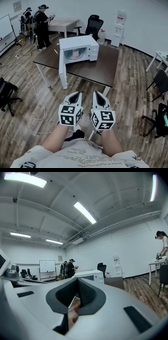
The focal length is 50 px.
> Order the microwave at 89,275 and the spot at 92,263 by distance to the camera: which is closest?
the microwave at 89,275
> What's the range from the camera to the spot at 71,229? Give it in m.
2.89 m
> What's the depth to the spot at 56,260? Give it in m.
4.07 m
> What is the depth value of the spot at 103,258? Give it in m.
2.90 m
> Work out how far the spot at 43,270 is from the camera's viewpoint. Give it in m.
2.80 m
